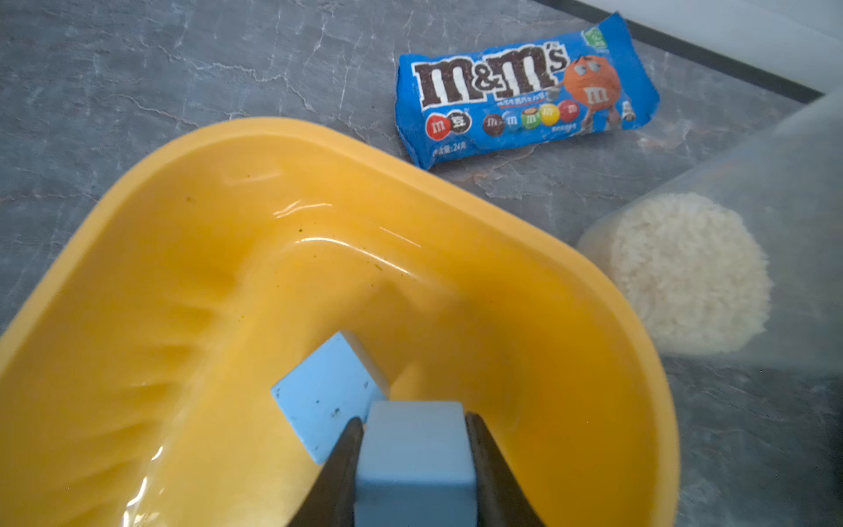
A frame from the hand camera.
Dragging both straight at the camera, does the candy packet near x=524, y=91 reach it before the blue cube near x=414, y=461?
no
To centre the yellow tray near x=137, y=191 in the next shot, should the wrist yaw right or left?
left
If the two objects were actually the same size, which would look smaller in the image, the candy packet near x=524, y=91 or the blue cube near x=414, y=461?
the candy packet
